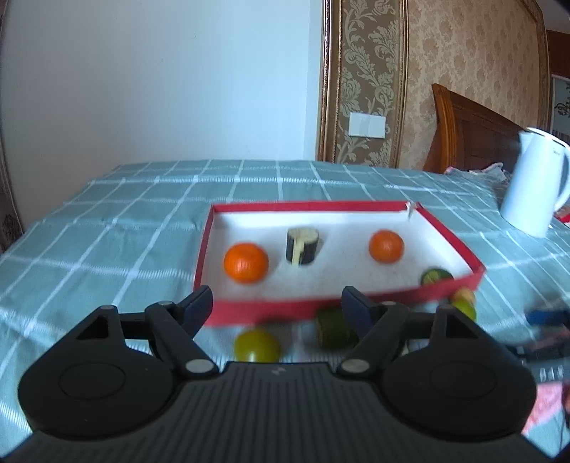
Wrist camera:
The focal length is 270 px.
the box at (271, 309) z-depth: 7.9 in
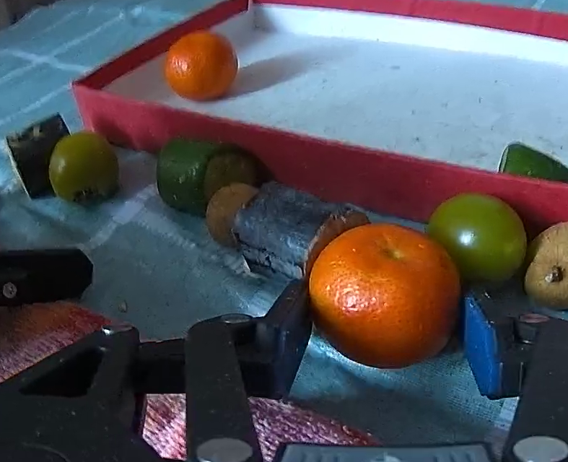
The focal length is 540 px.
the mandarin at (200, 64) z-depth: 11.6 in
